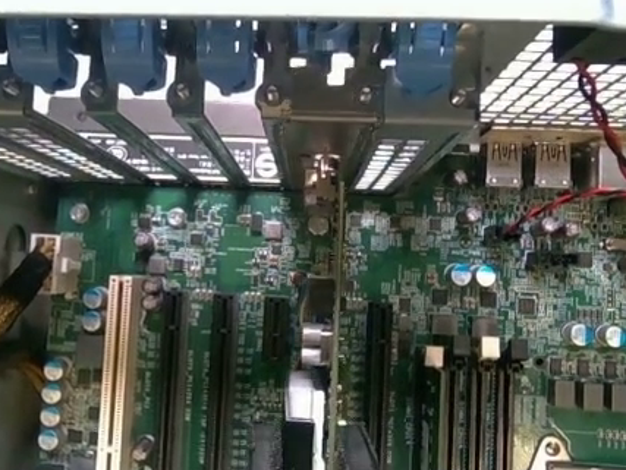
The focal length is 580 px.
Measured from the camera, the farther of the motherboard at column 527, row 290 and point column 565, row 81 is the motherboard at column 527, row 290.
